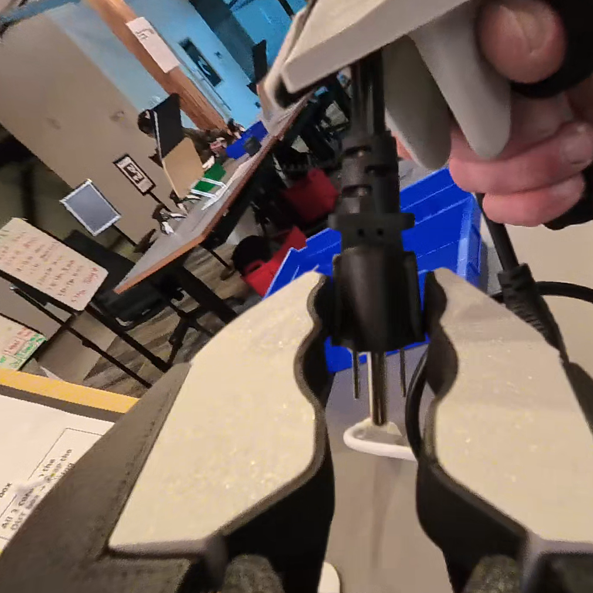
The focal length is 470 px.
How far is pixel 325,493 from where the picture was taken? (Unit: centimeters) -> 7.6cm
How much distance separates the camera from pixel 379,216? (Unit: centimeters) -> 11.9cm
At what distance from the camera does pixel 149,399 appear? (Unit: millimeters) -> 89mm
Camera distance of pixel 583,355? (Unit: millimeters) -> 373mm
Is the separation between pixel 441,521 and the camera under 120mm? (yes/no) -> yes
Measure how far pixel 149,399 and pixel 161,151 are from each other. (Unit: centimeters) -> 272.9cm
